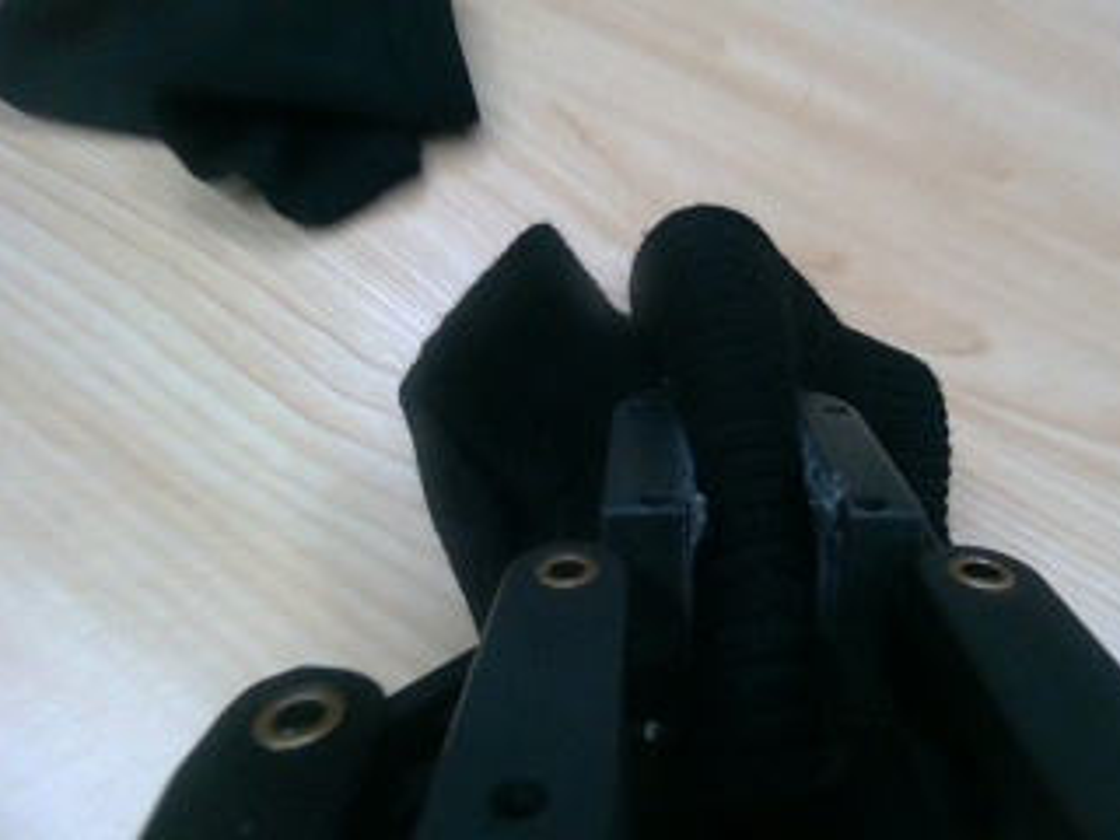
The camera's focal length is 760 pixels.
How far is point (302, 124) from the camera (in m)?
0.192
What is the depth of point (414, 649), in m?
0.149
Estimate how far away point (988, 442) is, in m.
0.182
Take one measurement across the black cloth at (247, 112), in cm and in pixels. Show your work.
True size ≈ 12.3 cm
Endpoints: (33, 112), (477, 112)
Size in the image = 477 − 33 = 444 px
